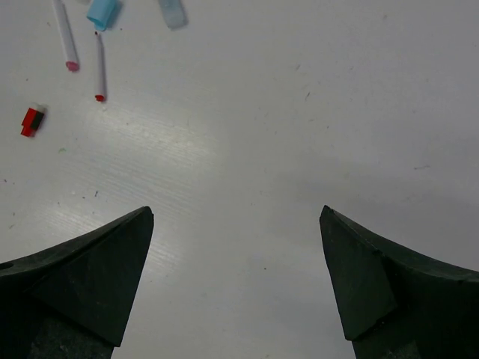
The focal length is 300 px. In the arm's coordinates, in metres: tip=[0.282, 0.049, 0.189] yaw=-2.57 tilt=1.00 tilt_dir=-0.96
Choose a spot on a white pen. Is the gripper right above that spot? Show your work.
White pen: pixel (100, 89)
Spot straight below the gripper: (252, 214)
Error right in the picture ≈ -0.181 m
Error up in the picture ≈ 0.147 m
Picture right, in the arm's axes = (cos(yaw), sin(yaw)) = (cos(-2.57), sin(-2.57)) = (-0.841, -0.541)
Picture up, in the arm's axes = (-sin(yaw), cos(yaw)) = (0.541, -0.841)
Move = error right × picture right + error up × picture up = -0.181 × (-0.841, -0.541) + 0.147 × (0.541, -0.841) = (0.232, -0.026) m
Target = tip + move = (0.282, 0.049) + (0.232, -0.026) = (0.514, 0.023) m
Distance to move = √(0.232² + (-0.026)²) = 0.233 m
Lined up (within 0.02 m)? 0.233 ≥ 0.02, so no
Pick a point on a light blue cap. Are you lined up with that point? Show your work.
Light blue cap: pixel (100, 11)
Spot straight below the gripper: (252, 214)
Error right in the picture ≈ -0.180 m
Error up in the picture ≈ 0.238 m
Picture right, in the arm's axes = (cos(yaw), sin(yaw)) = (cos(-2.57), sin(-2.57)) = (-0.841, -0.541)
Picture up, in the arm's axes = (-sin(yaw), cos(yaw)) = (0.541, -0.841)
Move = error right × picture right + error up × picture up = -0.180 × (-0.841, -0.541) + 0.238 × (0.541, -0.841) = (0.280, -0.103) m
Target = tip + move = (0.282, 0.049) + (0.280, -0.103) = (0.562, -0.054) m
Distance to move = √(0.280² + (-0.103)²) = 0.298 m
Lined up (within 0.02 m)? 0.298 ≥ 0.02, so no
